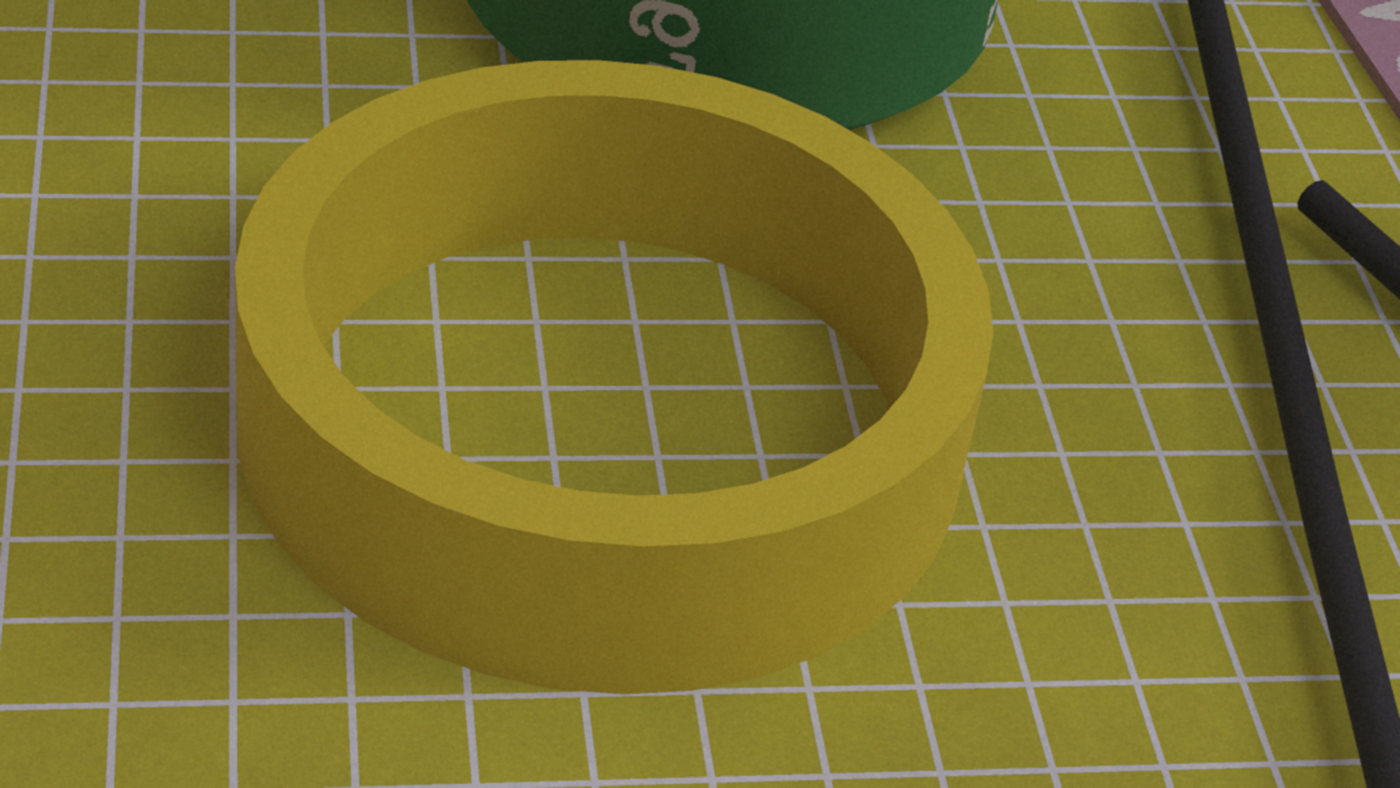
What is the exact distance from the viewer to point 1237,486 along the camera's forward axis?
35.4cm

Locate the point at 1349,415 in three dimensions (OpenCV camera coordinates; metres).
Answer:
(0.087, 0.003, 0.367)

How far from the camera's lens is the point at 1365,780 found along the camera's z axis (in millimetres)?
311

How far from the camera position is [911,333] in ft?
1.13

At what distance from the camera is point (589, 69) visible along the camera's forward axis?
1.201 ft

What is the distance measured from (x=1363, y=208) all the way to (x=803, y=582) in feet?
0.44

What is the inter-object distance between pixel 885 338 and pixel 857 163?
2.3cm

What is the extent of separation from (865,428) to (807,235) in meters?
0.03

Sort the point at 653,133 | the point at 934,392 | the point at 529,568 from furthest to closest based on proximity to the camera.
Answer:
the point at 653,133, the point at 934,392, the point at 529,568

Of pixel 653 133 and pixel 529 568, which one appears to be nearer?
pixel 529 568

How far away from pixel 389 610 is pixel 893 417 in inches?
2.46

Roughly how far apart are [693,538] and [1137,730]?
6.0 centimetres

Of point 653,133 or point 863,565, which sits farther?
point 653,133

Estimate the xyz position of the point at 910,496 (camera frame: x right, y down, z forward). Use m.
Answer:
(0.024, 0.012, 0.317)

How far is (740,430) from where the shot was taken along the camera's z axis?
0.35m

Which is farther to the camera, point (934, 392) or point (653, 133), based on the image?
point (653, 133)

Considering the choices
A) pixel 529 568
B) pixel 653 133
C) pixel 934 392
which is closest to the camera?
pixel 529 568

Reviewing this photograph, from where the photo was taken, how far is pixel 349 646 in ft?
1.04

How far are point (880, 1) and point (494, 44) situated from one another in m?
0.06

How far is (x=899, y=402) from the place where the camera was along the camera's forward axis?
0.32 metres

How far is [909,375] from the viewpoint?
0.35 meters

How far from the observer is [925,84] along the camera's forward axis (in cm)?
39.8

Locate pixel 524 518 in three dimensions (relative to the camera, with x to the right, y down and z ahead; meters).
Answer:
(-0.019, 0.014, 0.301)
